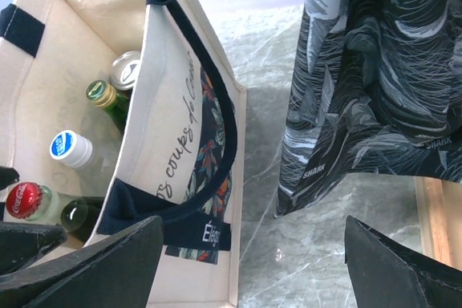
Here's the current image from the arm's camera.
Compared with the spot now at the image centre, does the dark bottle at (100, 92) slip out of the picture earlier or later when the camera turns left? Later.
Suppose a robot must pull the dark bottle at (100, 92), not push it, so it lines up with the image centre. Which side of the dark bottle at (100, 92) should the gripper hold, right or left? Right.
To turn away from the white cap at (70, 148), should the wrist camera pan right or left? Right.
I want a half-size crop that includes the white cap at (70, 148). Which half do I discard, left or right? Right.
